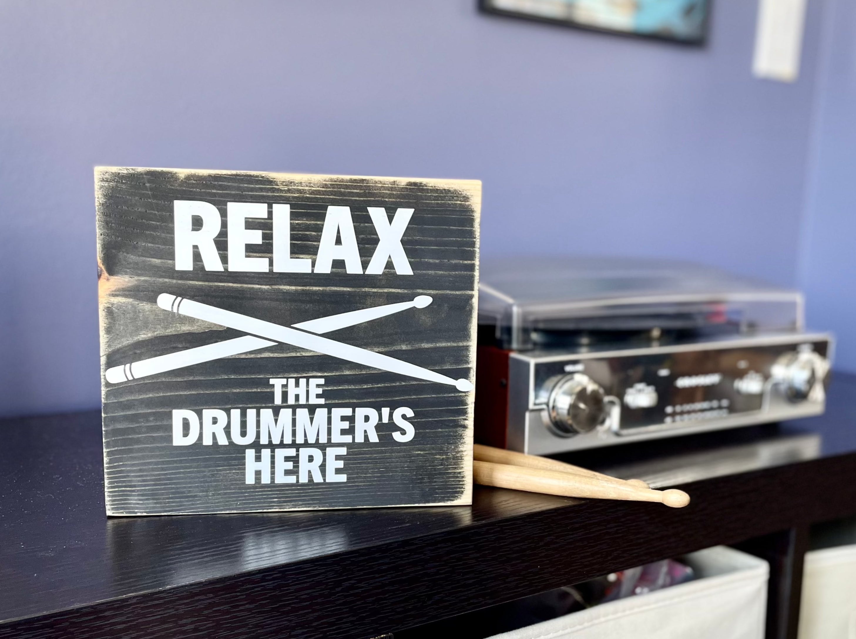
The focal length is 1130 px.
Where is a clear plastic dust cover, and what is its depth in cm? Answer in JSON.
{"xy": [622, 303], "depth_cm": 81.8}
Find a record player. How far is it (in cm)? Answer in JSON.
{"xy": [637, 352], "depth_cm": 75.5}
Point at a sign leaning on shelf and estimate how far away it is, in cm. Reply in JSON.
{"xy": [283, 339], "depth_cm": 61.9}
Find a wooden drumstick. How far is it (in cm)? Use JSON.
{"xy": [570, 485], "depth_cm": 66.6}
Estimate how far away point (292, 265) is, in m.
0.613
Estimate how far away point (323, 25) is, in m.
0.922
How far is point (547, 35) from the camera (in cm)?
104.1
